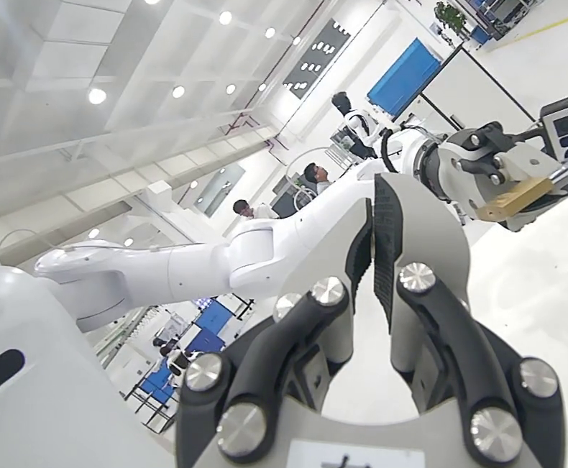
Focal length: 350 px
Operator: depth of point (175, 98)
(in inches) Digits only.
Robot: 208.5
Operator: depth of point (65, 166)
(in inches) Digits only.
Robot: 185.9
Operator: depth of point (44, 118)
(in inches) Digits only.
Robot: 156.9
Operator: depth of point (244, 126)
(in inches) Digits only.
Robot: 266.9
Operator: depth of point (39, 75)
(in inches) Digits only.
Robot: 138.3
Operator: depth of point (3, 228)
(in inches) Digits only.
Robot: 174.7
